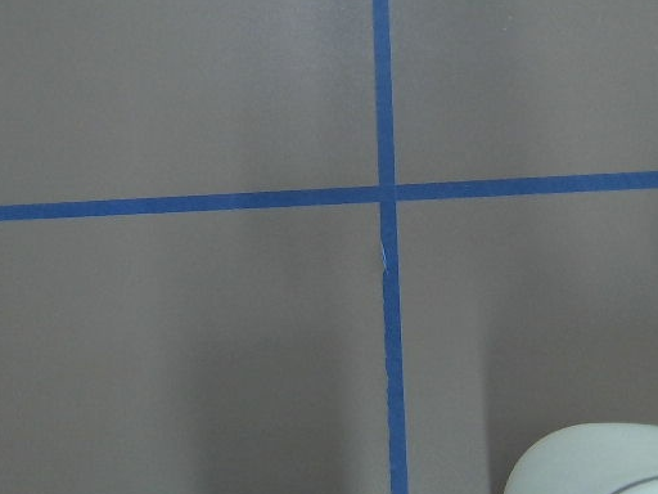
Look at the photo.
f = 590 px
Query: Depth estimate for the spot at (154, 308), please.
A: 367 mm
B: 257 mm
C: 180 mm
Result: A
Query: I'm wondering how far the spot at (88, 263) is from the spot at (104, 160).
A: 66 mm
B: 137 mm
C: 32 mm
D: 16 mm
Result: A
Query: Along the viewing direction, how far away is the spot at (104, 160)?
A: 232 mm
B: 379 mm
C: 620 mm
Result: B
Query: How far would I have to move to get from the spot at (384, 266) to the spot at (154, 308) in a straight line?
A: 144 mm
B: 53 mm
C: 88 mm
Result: A
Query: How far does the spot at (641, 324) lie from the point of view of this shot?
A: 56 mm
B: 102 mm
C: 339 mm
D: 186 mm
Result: C
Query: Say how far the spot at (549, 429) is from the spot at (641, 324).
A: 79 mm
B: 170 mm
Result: A
